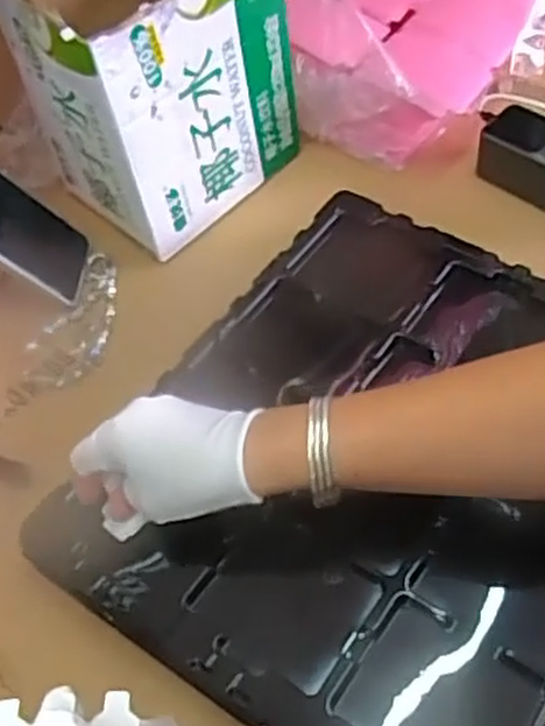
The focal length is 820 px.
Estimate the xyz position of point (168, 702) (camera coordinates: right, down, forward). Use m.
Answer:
(-0.061, 0.201, 0.490)

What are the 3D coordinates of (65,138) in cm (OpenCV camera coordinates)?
(-16.3, -17.9, 67.6)

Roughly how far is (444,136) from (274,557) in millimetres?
424

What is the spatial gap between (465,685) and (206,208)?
434 millimetres

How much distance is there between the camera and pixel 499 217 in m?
0.714

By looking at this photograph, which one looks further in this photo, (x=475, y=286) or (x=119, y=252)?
(x=119, y=252)

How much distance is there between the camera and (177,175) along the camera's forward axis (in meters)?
0.666

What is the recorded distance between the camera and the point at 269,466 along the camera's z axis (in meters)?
0.463

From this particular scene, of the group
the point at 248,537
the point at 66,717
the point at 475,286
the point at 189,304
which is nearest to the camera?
the point at 66,717

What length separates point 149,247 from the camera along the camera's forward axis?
702mm

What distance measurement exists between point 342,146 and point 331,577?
0.403 metres

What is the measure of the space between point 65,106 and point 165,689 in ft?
1.383

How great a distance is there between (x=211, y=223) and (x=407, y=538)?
0.325 metres

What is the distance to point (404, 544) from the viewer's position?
54.2cm

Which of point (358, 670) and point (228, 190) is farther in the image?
point (228, 190)

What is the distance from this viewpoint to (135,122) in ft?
1.989

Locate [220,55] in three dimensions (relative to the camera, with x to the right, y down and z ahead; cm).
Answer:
(-3.8, -23.3, 63.5)

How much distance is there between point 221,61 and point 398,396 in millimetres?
325

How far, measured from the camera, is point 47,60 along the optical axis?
23.84 inches

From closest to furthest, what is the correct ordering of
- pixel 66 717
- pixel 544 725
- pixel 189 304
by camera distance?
pixel 66 717 < pixel 544 725 < pixel 189 304

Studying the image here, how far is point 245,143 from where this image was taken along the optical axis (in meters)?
0.709

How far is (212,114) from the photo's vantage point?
0.664m

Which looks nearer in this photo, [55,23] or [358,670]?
[358,670]
